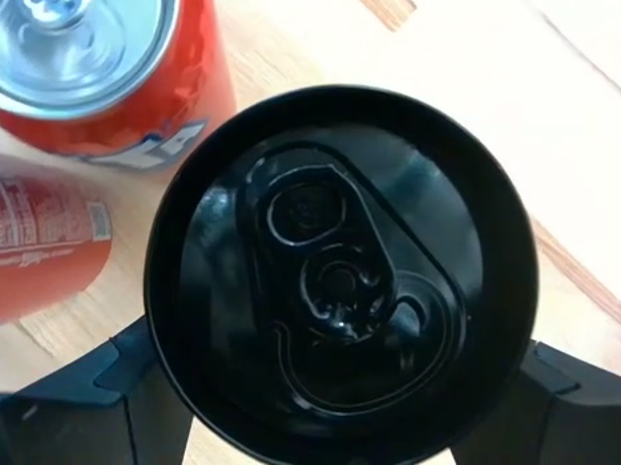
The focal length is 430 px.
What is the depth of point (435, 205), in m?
0.084
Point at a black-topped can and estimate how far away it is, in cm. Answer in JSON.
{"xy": [341, 271], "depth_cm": 8.3}
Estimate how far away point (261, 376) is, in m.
0.083
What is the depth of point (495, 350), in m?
0.072
